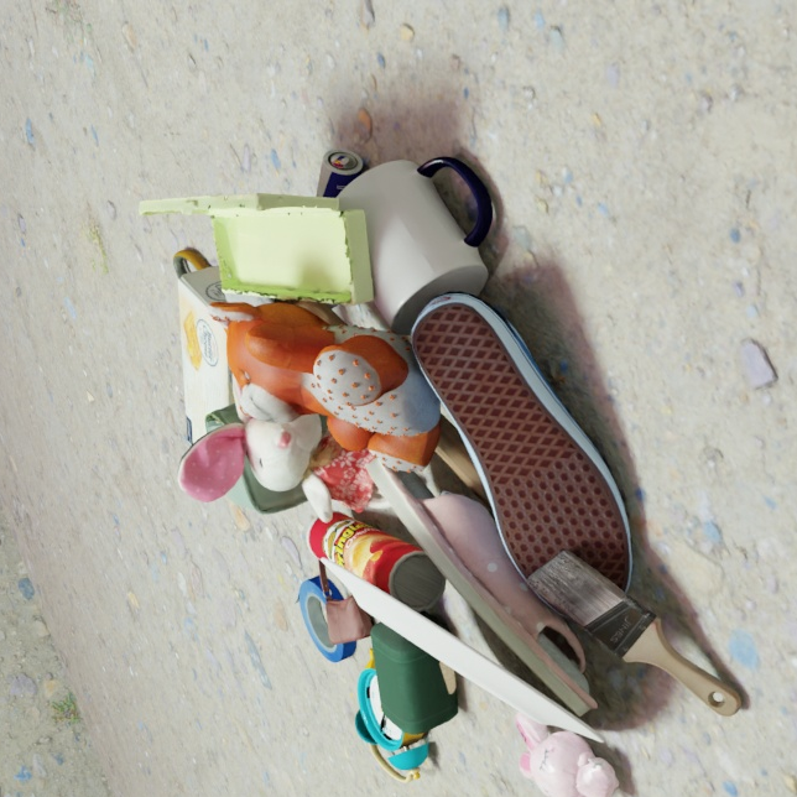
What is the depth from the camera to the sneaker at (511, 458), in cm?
78.0
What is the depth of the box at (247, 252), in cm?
83.3
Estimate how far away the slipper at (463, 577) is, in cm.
84.4
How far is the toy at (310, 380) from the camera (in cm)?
82.6
